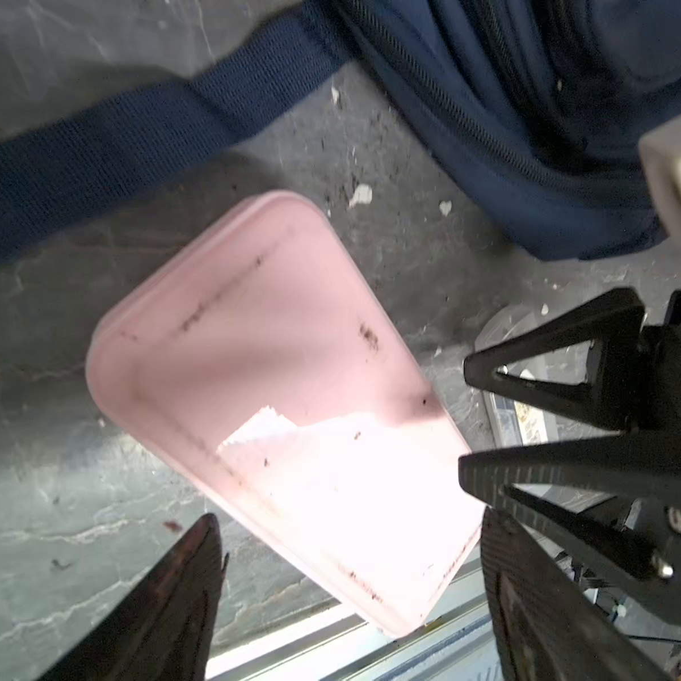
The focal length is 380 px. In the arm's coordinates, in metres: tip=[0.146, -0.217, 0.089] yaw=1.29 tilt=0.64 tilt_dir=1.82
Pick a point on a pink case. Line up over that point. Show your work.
Pink case: at (272, 377)
Where the gripper would land: (274, 457)
Gap right in the image ~ 0.000 m
Gap up in the image ~ 0.028 m
Image right, in the arm's axes = (cos(yaw), sin(yaw)) = (cos(1.29), sin(1.29)) = (0.277, 0.961)
Image up, in the arm's axes = (-sin(yaw), cos(yaw)) = (-0.961, 0.277)
Move = gap right * image right + gap up * image up = 0.000 * (0.277, 0.961) + 0.028 * (-0.961, 0.277) = (-0.027, 0.008) m
Goal = tip + move = (0.146, -0.217) + (-0.027, 0.008) = (0.119, -0.209) m
Length of the move = sqrt((-0.027)**2 + 0.008**2) = 0.028 m
Lined up before moving (within 0.02 m)? 0.028 >= 0.02, so no
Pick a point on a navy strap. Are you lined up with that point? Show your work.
Navy strap: at (47, 170)
Where the gripper would land: (274, 457)
Gap right in the image ~ -0.057 m
Gap up in the image ~ 0.090 m
Image right, in the arm's axes = (cos(yaw), sin(yaw)) = (cos(1.29), sin(1.29)) = (0.277, 0.961)
Image up, in the arm's axes = (-sin(yaw), cos(yaw)) = (-0.961, 0.277)
Move = gap right * image right + gap up * image up = -0.057 * (0.277, 0.961) + 0.090 * (-0.961, 0.277) = (-0.102, -0.030) m
Goal = tip + move = (0.146, -0.217) + (-0.102, -0.030) = (0.044, -0.247) m
Length of the move = sqrt((-0.102)**2 + (-0.030)**2) = 0.106 m
Lined up (within 0.02 m)? 0.106 >= 0.02, so no
